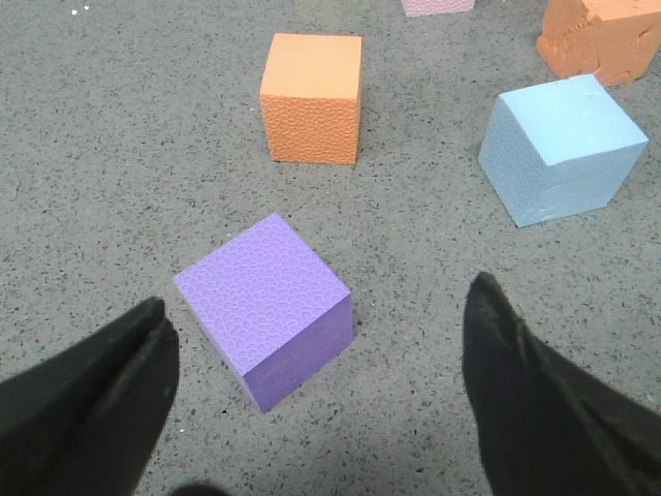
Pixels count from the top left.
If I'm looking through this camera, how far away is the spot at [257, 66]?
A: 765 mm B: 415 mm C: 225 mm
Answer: B
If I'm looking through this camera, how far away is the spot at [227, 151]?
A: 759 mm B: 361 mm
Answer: B
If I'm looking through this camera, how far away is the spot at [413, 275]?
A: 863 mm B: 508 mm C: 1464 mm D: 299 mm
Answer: D
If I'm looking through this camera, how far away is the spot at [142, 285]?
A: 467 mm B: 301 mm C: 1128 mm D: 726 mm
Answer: B
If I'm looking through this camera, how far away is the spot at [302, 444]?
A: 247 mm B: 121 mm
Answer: A
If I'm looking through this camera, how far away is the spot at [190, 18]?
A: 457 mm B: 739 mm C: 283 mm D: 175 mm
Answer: A
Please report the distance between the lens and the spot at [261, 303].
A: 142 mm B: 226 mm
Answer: B
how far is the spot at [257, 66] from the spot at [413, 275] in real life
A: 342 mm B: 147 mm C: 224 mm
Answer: C
